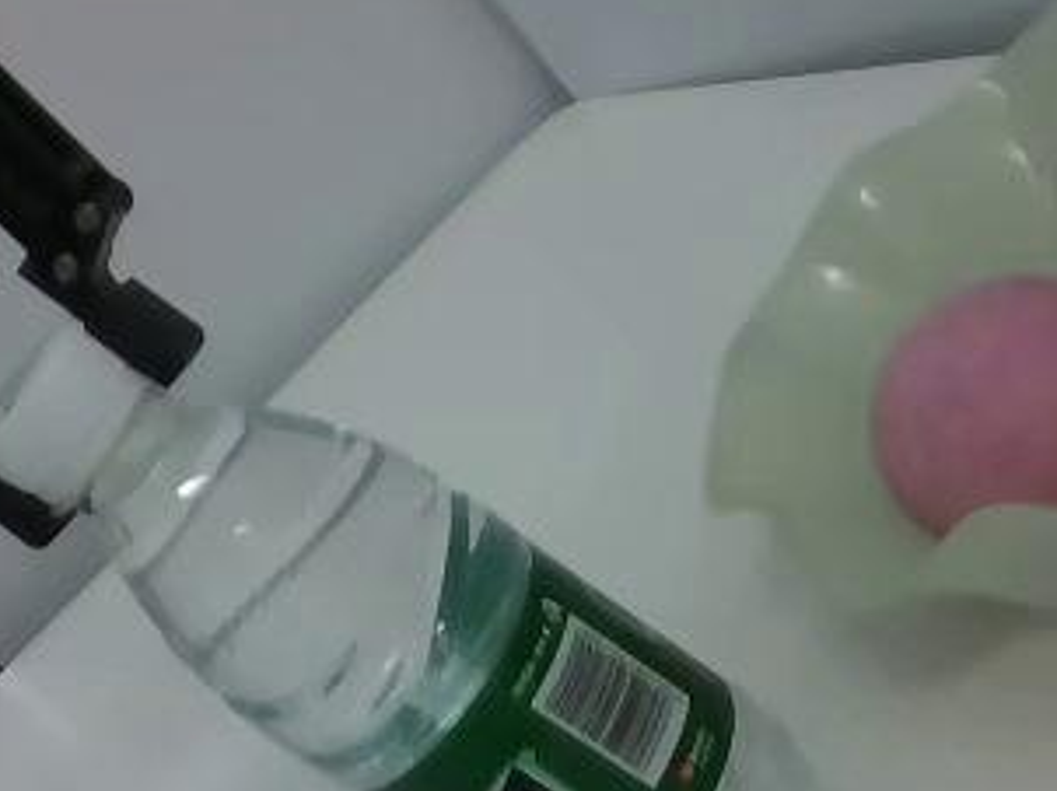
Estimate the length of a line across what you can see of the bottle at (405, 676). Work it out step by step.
Physical size ≈ 5.5 cm
Endpoints: (338, 778), (505, 527)
Apparent size = √((505 - 338)² + (778 - 527)²) = 301 px
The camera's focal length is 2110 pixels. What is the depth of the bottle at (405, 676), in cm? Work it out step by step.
Distance = focal length · physical size / apparent size = 2110 · 5.5 / 301 = 38.6 cm
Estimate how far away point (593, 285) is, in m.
0.764
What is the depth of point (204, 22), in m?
0.875
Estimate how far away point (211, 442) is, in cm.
37.8
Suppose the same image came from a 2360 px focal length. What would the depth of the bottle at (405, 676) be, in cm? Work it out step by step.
Distance = focal length · physical size / apparent size = 2360 · 5.5 / 301 = 43.1 cm
